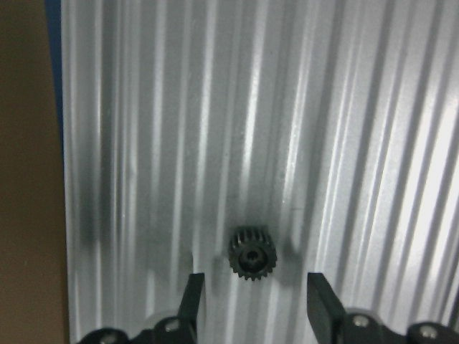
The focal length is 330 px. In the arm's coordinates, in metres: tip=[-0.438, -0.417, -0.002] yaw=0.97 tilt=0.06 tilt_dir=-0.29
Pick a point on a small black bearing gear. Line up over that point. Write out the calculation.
Small black bearing gear: pixel (252, 250)
Going straight down, the gripper lands at: (255, 290)
Gap right in the image ~ -0.001 m
Gap up in the image ~ 0.025 m
Image right, in the arm's axes = (cos(yaw), sin(yaw)) = (cos(0.97), sin(0.97)) = (0.565, 0.825)
Image up, in the arm's axes = (-sin(yaw), cos(yaw)) = (-0.825, 0.565)
Move = gap right * image right + gap up * image up = -0.001 * (0.565, 0.825) + 0.025 * (-0.825, 0.565) = (-0.021, 0.013) m
Goal = tip + move = (-0.438, -0.417) + (-0.021, 0.013) = (-0.459, -0.404) m
Distance to move = sqrt((-0.021)**2 + 0.013**2) = 0.025 m
Lined up to begin with (within 0.02 m)? 0.025 >= 0.02, so no
